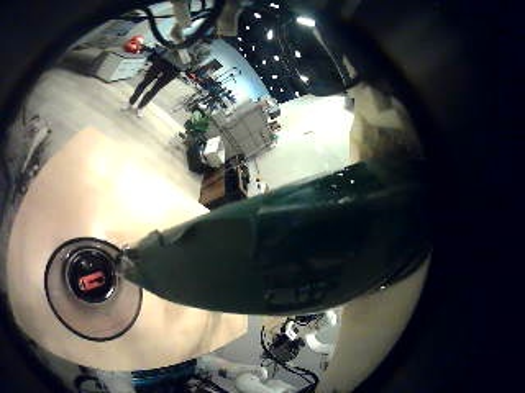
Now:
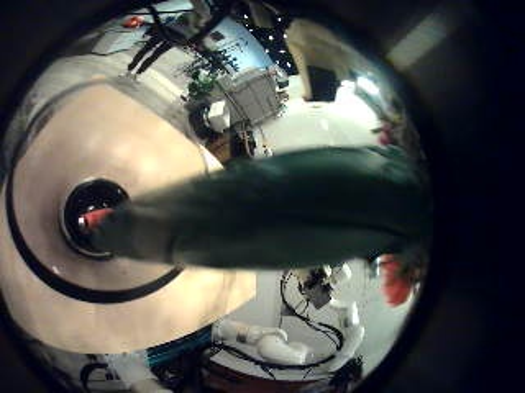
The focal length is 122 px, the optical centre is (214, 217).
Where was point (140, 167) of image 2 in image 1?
[127, 228]
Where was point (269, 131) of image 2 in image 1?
[263, 164]
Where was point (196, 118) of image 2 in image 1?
[192, 155]
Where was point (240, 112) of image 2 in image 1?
[234, 146]
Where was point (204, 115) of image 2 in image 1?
[200, 151]
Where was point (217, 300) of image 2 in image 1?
[202, 338]
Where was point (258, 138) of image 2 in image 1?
[252, 172]
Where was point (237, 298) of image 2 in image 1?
[223, 337]
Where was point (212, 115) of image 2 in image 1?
[208, 151]
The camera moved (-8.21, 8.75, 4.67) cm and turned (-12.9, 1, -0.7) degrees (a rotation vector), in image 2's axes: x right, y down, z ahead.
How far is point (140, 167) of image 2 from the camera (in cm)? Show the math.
Match in image 1: (127, 228)
Lens distortion: too large to triangulate
Depth ≈ 28.4 cm
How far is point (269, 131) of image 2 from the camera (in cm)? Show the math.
Match in image 1: (263, 164)
Lens distortion: too large to triangulate
Depth ≈ 168.0 cm
